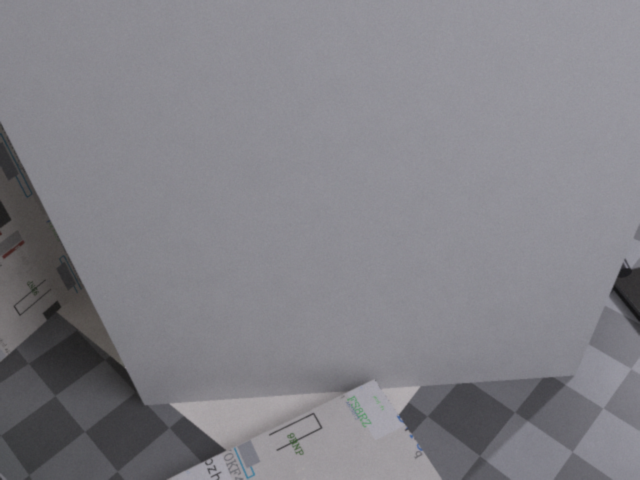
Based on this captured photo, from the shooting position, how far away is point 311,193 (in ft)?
1.033

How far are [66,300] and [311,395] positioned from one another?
0.235m

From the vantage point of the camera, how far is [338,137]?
0.291 m

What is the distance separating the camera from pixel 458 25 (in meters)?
0.254

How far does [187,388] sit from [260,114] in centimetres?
23.9

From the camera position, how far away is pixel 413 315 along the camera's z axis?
390mm

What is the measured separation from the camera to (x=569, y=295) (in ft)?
1.254

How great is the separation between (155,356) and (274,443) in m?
0.098

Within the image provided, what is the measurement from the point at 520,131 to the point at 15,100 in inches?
9.17

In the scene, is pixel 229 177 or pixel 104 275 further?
pixel 104 275

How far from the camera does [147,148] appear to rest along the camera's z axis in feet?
0.954

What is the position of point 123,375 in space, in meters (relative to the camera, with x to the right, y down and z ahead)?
(-0.153, 0.105, 0.472)

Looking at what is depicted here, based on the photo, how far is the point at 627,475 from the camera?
394 millimetres

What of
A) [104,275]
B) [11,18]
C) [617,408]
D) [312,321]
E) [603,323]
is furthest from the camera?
[603,323]

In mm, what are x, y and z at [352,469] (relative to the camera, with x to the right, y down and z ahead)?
(21, 146, 386)

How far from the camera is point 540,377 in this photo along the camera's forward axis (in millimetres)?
448

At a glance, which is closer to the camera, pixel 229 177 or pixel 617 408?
pixel 229 177

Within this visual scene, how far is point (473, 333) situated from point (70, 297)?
1.124 ft

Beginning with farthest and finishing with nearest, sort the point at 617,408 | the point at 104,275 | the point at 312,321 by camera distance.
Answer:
1. the point at 617,408
2. the point at 312,321
3. the point at 104,275

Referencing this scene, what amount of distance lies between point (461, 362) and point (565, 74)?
225mm

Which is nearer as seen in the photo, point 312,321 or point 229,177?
point 229,177

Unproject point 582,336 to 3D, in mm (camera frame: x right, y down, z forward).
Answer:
(178, 66, 414)

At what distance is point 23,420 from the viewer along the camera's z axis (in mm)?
450
